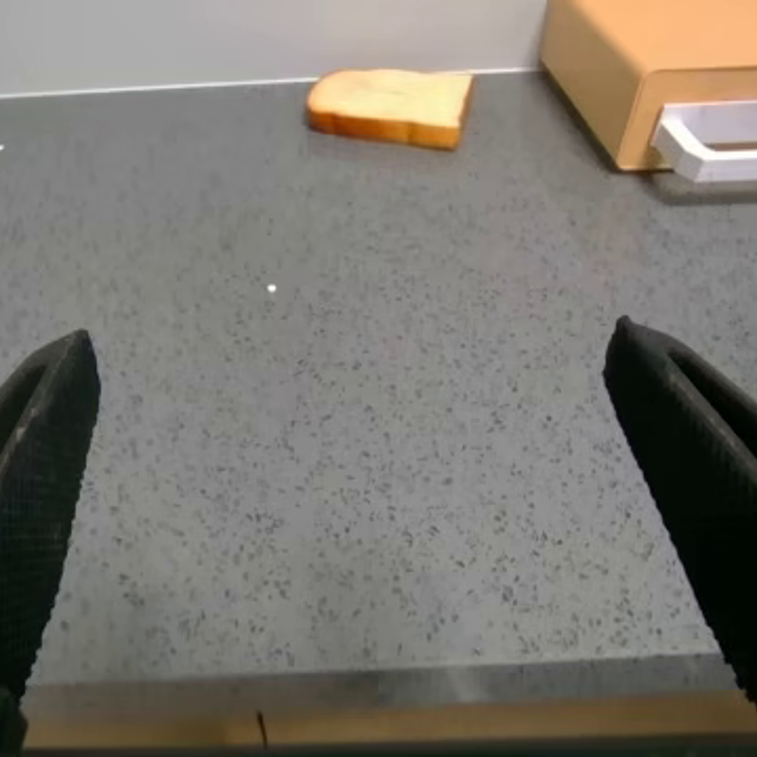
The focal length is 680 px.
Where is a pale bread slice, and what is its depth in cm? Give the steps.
Position in the image: (383, 104)
Edge pixels: (307, 102), (465, 112)
Span in the image = sqrt((465 - 307)^2 + (112 - 102)^2) = 158 px
True span: about 13.3 cm
Depth = focal length * true span / span in the image = 680 * 13.3 / 158 = 57.2 cm
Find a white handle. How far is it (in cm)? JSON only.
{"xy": [734, 123], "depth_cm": 49.1}
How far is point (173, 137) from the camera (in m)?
0.580
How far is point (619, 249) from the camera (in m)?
0.470
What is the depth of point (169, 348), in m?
0.419
